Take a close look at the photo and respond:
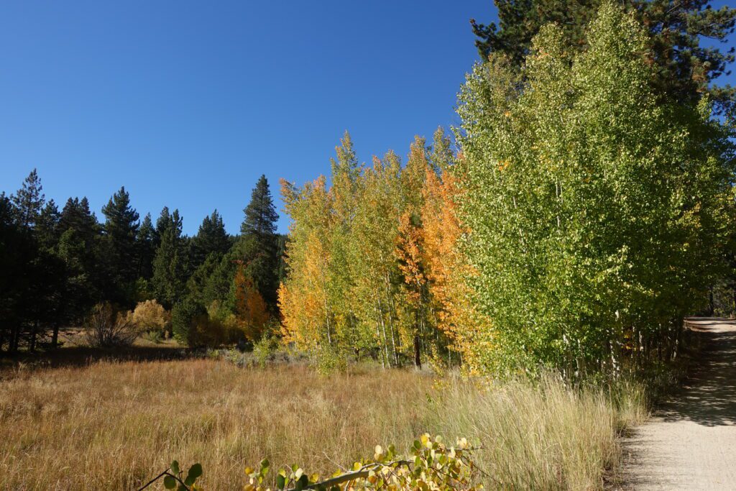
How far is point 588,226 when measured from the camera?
710 centimetres

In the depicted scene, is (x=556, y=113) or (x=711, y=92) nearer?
(x=556, y=113)

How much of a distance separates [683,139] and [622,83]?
377cm

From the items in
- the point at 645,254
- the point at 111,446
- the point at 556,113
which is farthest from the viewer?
the point at 556,113

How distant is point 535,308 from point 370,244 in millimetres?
11171

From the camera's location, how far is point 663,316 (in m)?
10.9

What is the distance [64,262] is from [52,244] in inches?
417

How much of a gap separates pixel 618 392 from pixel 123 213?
6340cm

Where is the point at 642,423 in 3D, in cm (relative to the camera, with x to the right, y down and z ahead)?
(515, 332, 688)

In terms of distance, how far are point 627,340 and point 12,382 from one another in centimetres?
2028

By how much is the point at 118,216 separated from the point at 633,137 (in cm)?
6250

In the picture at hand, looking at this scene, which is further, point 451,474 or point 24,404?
point 24,404

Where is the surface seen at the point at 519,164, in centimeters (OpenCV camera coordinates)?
(361, -194, 877)

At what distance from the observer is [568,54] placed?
47.7ft

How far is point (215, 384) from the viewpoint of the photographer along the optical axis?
551 inches

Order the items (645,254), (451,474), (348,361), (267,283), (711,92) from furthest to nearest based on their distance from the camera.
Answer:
(267,283), (348,361), (711,92), (645,254), (451,474)

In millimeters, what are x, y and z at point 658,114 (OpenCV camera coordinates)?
(8135, -3660, 10281)

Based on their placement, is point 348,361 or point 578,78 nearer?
point 578,78

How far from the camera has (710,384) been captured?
411 inches

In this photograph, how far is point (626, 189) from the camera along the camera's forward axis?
26.0ft

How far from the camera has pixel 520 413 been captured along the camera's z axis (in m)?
5.63

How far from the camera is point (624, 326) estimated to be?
9.32m

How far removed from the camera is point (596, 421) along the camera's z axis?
219 inches
